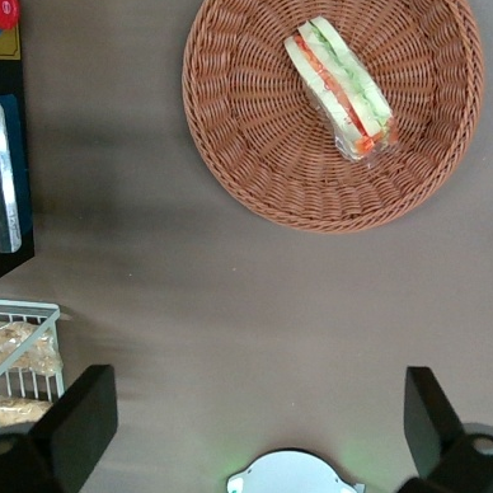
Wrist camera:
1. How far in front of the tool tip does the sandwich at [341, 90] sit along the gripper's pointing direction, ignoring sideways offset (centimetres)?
Roughly 29.9 centimetres ahead of the tips.
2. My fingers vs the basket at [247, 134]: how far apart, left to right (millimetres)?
My estimate is 45 millimetres to the left.
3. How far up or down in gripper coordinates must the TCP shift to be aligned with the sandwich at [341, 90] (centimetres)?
Move 11.6 centimetres up.
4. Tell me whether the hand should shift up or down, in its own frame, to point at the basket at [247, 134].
You'd move up.
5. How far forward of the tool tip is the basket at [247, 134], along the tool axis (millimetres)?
399 millimetres or so.
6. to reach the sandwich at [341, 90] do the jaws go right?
yes
